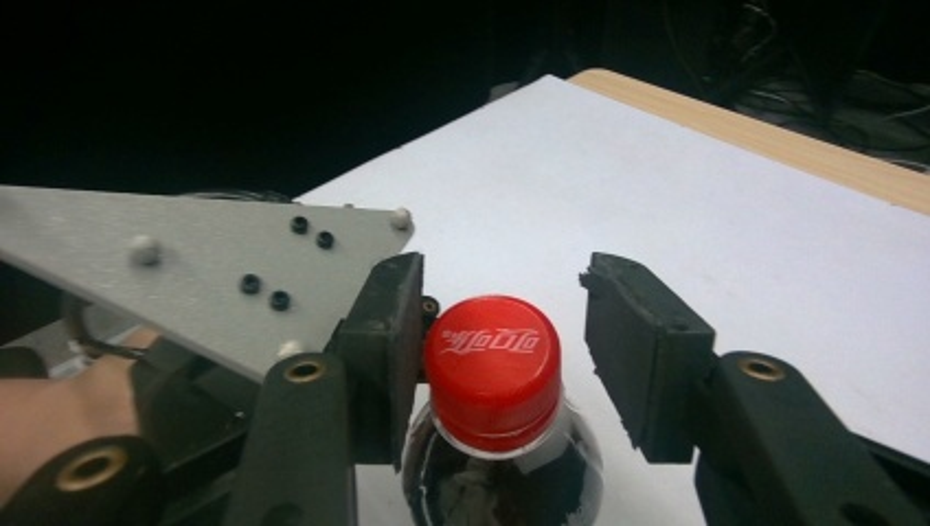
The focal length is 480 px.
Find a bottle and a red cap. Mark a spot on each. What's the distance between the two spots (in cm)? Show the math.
Bottle: pixel (527, 432), depth ≈ 9.0 cm
Red cap: pixel (492, 338), depth ≈ 9.3 cm
Difference across the image ≈ 1.9 cm
Depth difference = 9.3 − 9.0 = 0.3 cm
Total distance = √(difference across the image² + depth difference²) = √(1.9² + 0.3²) = 1.9 cm
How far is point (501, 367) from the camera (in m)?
0.087
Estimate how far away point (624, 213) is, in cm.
42.0
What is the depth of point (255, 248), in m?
0.105
